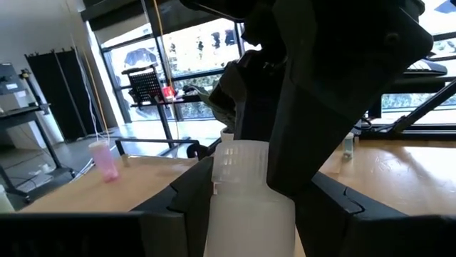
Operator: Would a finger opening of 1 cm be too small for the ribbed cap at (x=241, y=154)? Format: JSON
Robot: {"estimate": true}
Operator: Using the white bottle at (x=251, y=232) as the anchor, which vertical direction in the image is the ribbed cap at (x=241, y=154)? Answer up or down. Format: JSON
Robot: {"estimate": "up"}
